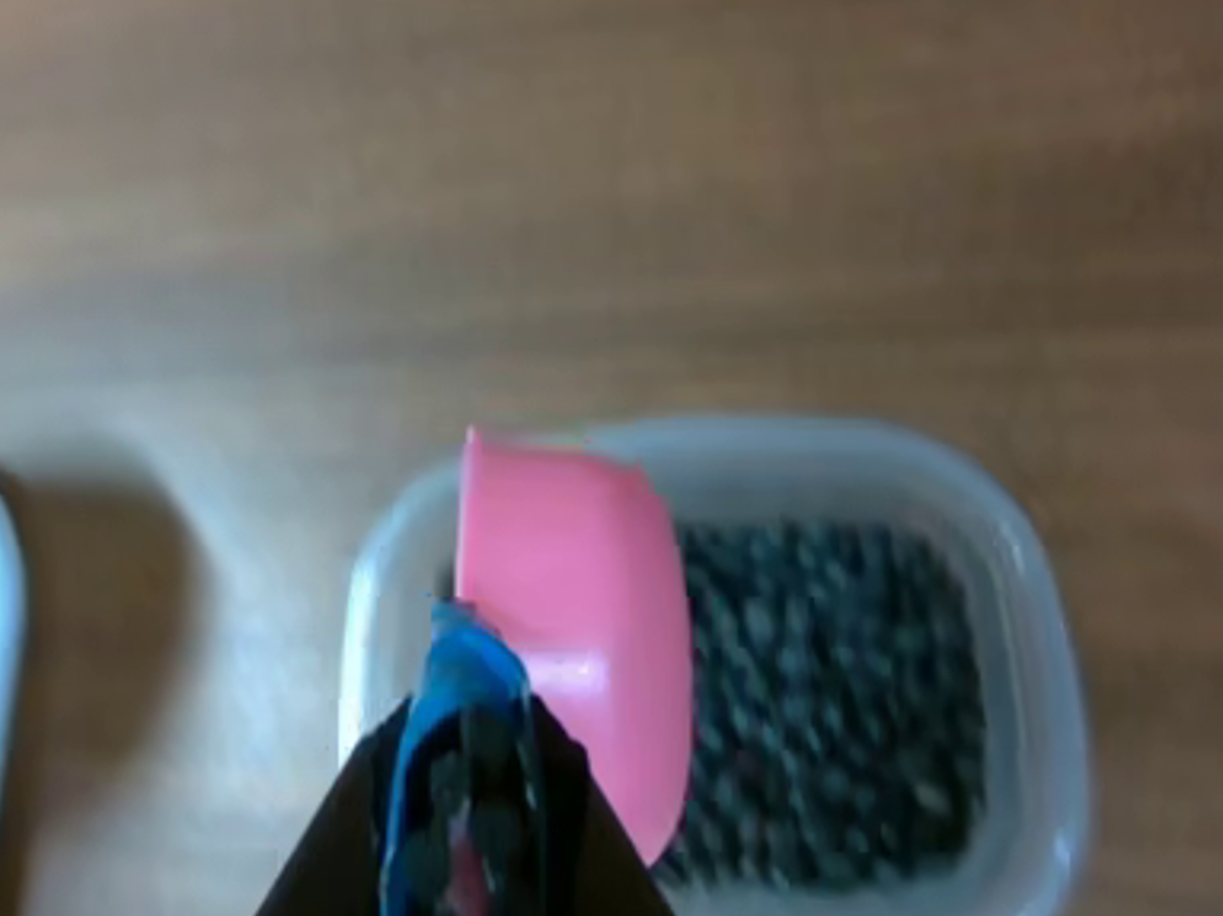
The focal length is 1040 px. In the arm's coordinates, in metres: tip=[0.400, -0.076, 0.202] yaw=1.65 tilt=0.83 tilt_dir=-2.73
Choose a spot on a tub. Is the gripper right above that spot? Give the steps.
Tub: at (1029, 627)
Where the gripper would land: (469, 783)
Error right in the picture ≈ 0.070 m
Error up in the picture ≈ 0.030 m
Picture right, in the arm's axes = (cos(yaw), sin(yaw)) = (cos(1.65), sin(1.65)) = (-0.079, 0.997)
Picture up, in the arm's axes = (-sin(yaw), cos(yaw)) = (-0.997, -0.079)
Move = error right * picture right + error up * picture up = 0.070 * (-0.079, 0.997) + 0.030 * (-0.997, -0.079) = (-0.035, 0.067) m
Target = tip + move = (0.400, -0.076) + (-0.035, 0.067) = (0.365, -0.009) m
Distance to move = sqrt((-0.035)^2 + 0.067^2) = 0.076 m
Lined up (within 0.02 m)? 0.076 >= 0.02, so no
